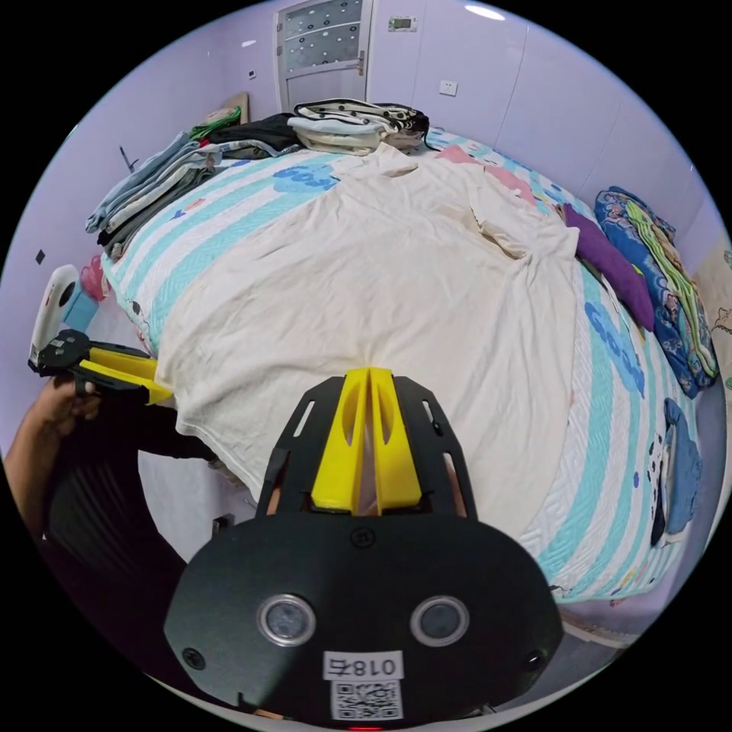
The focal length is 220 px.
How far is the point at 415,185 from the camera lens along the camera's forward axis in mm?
344

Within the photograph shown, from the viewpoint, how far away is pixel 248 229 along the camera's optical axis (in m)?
0.26

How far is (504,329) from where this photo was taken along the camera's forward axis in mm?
208

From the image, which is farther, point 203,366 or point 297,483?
point 203,366

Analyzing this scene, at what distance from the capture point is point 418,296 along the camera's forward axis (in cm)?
21.3

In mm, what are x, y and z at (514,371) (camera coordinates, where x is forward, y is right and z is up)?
(186, 149, 1)

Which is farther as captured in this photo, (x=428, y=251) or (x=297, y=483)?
(x=428, y=251)

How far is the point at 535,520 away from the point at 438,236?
36.2 centimetres

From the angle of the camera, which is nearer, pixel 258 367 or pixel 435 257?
pixel 258 367

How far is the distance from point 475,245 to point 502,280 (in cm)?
6.8

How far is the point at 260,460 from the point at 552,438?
277mm

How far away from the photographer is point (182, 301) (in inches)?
8.29

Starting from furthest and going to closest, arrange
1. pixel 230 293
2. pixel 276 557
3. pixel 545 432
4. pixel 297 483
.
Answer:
pixel 230 293 → pixel 545 432 → pixel 297 483 → pixel 276 557

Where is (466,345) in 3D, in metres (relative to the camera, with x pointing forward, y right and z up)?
(0.195, 0.098, 0.026)

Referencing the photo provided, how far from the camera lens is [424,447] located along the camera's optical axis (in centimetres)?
7.4

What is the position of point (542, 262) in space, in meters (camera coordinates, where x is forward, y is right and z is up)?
(0.268, 0.306, 0.189)

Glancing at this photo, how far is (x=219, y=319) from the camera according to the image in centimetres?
20.1

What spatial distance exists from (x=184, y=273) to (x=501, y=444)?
1.421ft

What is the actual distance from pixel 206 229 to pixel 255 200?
111 mm

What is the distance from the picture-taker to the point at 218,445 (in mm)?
178

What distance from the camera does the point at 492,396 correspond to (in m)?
0.17

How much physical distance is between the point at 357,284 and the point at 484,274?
17.2cm

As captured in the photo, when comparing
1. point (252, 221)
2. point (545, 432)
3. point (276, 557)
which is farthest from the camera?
point (252, 221)
